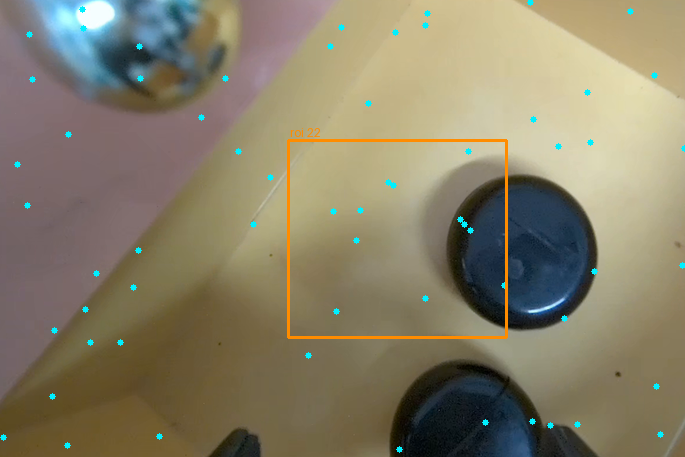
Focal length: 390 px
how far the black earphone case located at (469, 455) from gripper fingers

0.035 m

